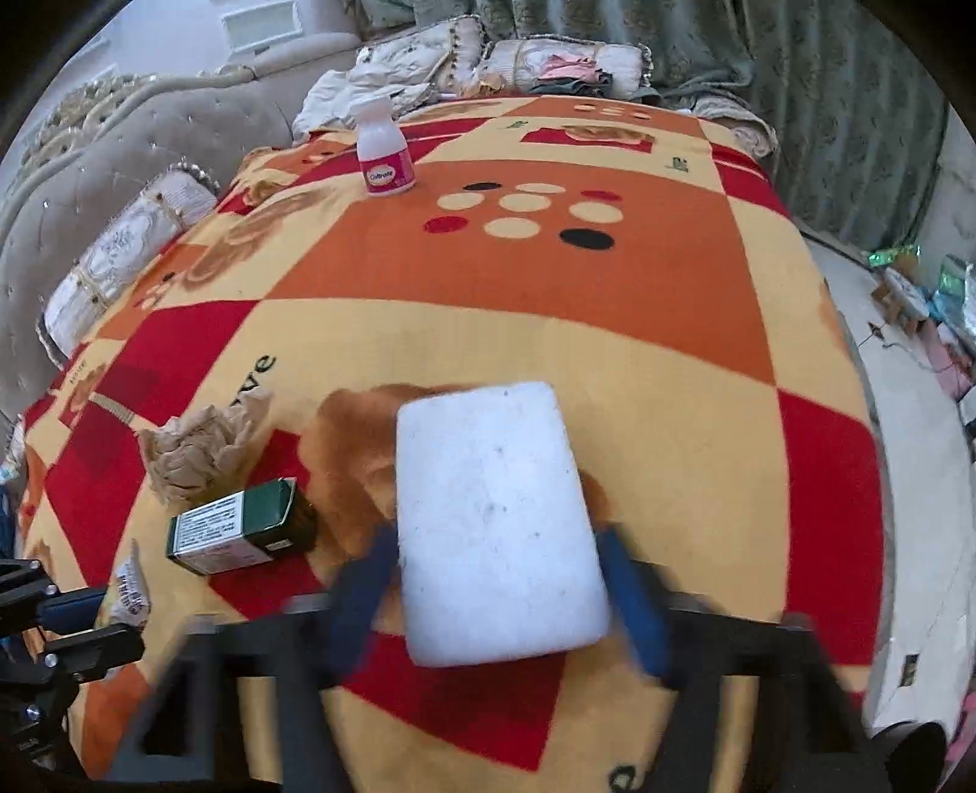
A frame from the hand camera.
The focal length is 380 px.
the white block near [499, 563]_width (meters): 0.053
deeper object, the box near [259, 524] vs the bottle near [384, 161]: bottle
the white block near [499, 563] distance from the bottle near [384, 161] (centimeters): 35.5
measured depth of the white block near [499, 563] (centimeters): 9.6
